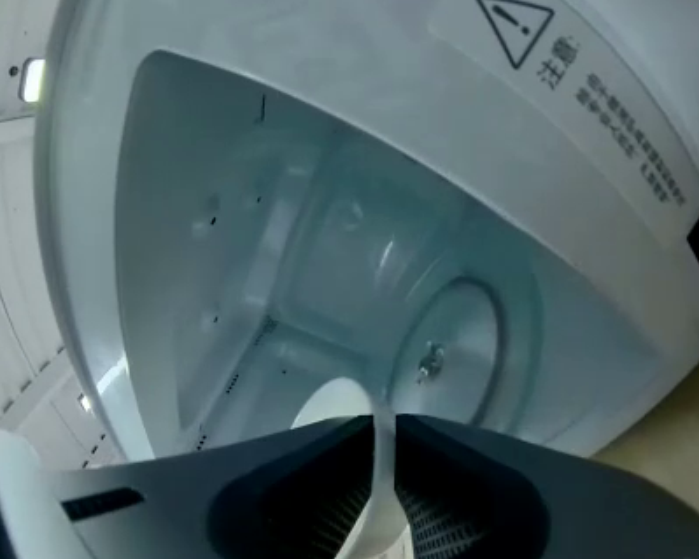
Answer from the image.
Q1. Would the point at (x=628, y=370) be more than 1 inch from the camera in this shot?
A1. Yes

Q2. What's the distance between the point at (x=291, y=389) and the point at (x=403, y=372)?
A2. 5.8 inches

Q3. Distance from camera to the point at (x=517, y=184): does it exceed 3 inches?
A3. No

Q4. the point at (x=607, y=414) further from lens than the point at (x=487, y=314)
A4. No

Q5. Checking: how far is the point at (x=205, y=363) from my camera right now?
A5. 9.0 inches

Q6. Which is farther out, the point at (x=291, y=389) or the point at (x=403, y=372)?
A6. The point at (x=291, y=389)

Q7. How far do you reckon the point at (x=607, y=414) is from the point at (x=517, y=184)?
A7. 4.6 inches

